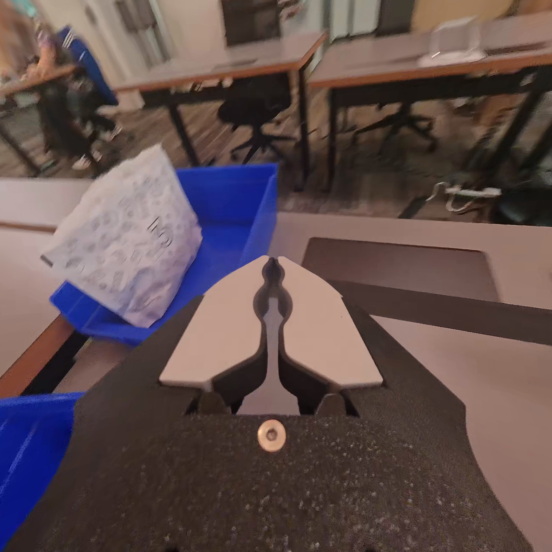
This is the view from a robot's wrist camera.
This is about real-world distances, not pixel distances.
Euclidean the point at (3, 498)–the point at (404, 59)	1.758 m
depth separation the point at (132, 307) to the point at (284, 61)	0.818 m
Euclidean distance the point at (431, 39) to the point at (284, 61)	0.848 m
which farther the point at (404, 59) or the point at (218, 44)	The point at (218, 44)
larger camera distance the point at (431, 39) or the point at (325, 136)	The point at (325, 136)
